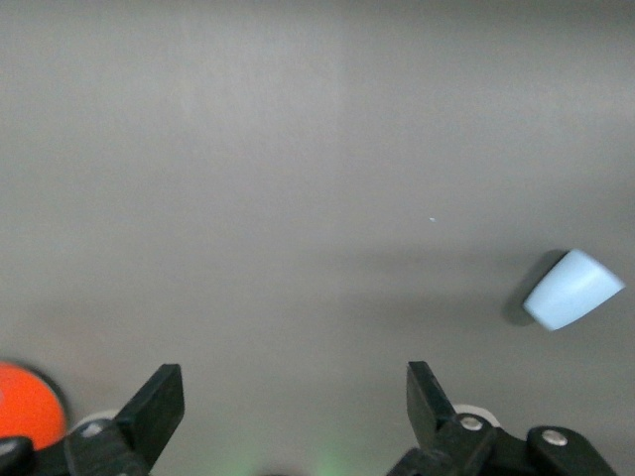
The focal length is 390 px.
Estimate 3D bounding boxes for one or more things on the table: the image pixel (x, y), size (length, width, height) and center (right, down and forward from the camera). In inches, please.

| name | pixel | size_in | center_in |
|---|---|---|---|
| light blue plastic cup | [577, 284] | [4.2, 2.5, 3.5] | [13.3, 2.7, 20.9] |

